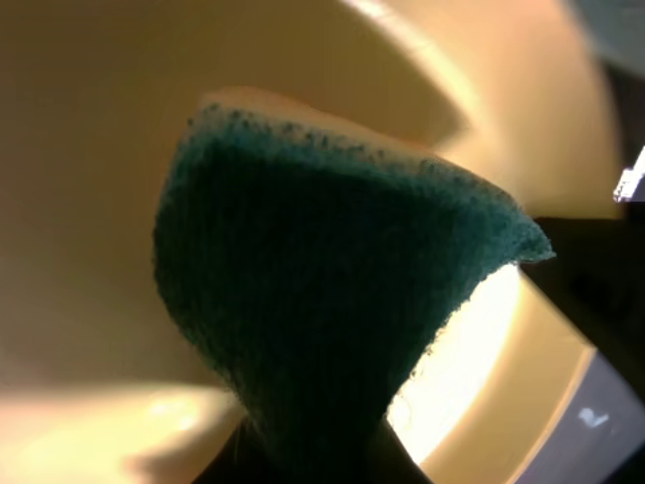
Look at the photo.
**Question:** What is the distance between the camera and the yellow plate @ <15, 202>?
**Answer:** The distance between the camera and the yellow plate @ <15, 202> comes out to 68 mm.

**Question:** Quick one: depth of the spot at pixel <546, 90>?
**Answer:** The distance from the camera to the spot at pixel <546, 90> is 87 mm.

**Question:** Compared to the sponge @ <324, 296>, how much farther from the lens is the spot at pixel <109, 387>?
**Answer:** The additional distance from the camera to the spot at pixel <109, 387>, beyond the sponge @ <324, 296>, is 26 mm.

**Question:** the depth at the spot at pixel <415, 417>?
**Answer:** From where the picture was taken, the spot at pixel <415, 417> is about 136 mm away.

